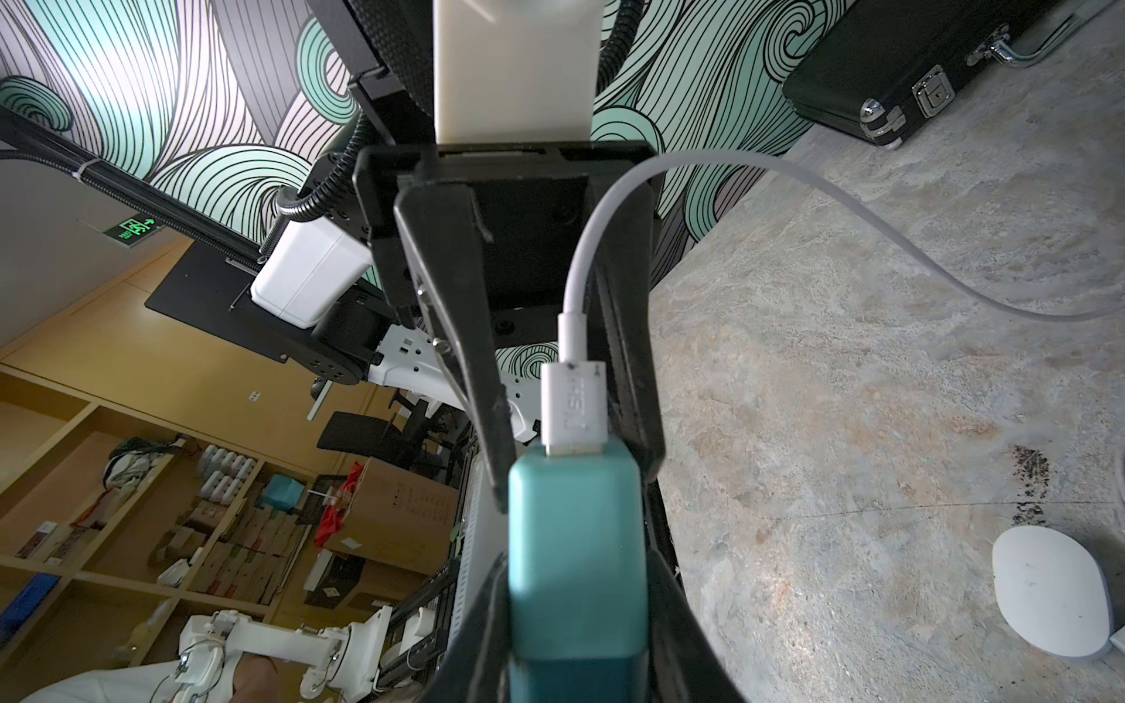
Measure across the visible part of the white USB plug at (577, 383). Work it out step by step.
Real size ≈ 1.4 cm
Edges: (541, 384), (606, 383)
Size in the image = √((606 - 541)² + (384 - 383)²) = 65 px
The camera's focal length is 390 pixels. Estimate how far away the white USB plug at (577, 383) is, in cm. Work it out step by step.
Distance = focal length × real size / size in the image = 390 × 1.4 / 65 = 8.4 cm
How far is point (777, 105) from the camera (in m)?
0.567
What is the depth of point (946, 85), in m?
0.386
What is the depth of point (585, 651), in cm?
6.9
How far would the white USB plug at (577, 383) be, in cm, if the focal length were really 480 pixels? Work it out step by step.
Distance = focal length × real size / size in the image = 480 × 1.4 / 65 = 10.3 cm
